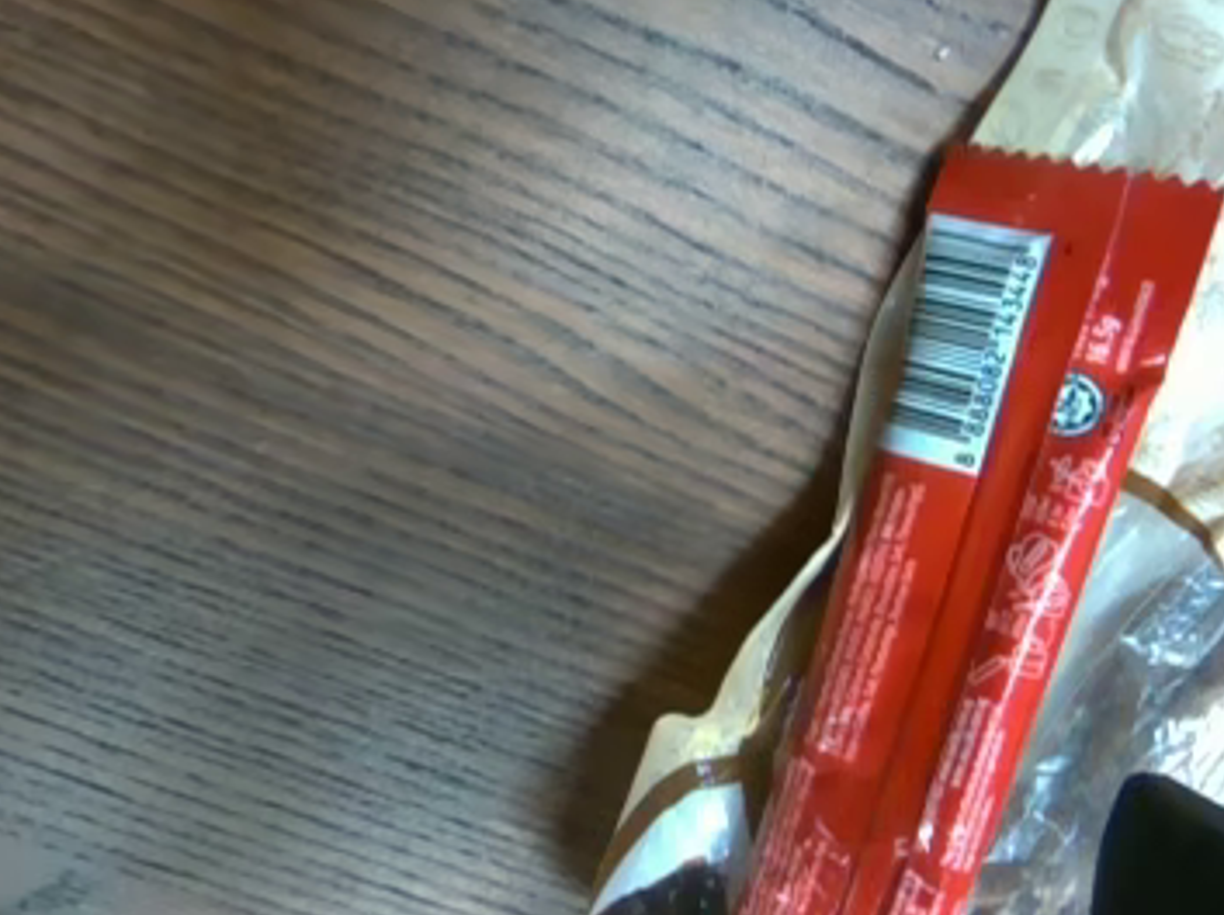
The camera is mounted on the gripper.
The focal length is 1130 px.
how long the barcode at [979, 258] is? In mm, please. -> It measures roughly 33 millimetres.
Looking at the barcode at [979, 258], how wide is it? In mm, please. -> Roughly 14 millimetres.
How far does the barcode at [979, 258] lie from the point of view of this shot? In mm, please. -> 149 millimetres from the camera.
